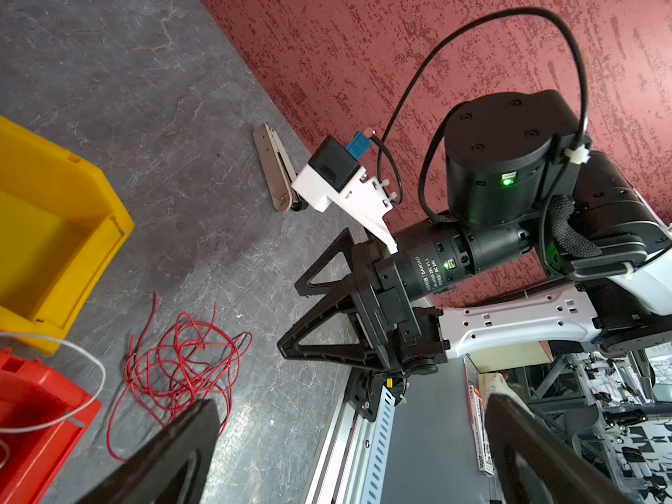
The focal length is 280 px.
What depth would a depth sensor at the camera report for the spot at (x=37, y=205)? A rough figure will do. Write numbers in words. Twenty-six centimetres.
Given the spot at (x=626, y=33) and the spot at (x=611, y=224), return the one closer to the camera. The spot at (x=611, y=224).
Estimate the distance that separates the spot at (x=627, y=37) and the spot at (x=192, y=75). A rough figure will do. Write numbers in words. Sixty-nine centimetres.
